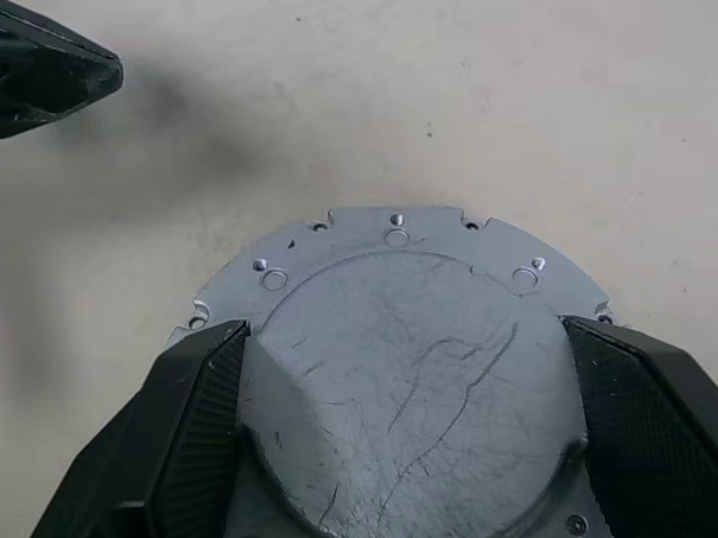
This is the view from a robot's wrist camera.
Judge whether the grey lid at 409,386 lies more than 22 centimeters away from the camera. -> No
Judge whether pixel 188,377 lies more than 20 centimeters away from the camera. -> No
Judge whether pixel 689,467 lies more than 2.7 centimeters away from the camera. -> Yes
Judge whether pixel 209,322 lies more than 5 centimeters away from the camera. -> Yes
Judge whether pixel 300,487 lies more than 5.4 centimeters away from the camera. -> Yes
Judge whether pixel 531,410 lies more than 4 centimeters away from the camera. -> Yes
